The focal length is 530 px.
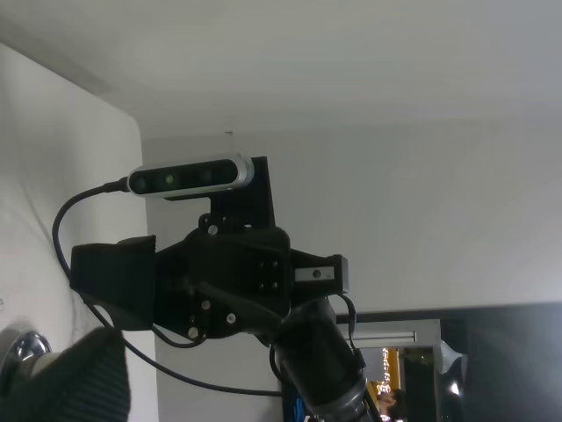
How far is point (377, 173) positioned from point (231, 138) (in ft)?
1.000

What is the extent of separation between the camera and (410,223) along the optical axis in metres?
1.084

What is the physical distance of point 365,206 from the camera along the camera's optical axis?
3.559 feet

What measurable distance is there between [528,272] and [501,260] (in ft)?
0.187

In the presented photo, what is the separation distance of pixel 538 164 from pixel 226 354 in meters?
0.731

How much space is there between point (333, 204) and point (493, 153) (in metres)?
0.334

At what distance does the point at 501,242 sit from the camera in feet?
3.548

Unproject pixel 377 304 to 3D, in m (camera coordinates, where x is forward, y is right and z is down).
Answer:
(1.090, 0.186, 0.187)

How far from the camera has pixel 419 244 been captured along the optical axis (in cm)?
108.5

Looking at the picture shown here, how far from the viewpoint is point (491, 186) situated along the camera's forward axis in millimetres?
1078

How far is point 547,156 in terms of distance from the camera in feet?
3.524

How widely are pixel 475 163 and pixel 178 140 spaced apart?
0.599 meters

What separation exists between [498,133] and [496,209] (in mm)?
153

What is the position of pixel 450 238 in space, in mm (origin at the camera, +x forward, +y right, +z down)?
(1083, 334, 52)

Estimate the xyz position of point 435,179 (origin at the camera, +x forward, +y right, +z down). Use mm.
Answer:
(1080, 303, -67)

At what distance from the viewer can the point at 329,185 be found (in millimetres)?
1085

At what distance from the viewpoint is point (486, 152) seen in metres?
1.075

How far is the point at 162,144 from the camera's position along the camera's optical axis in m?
1.072
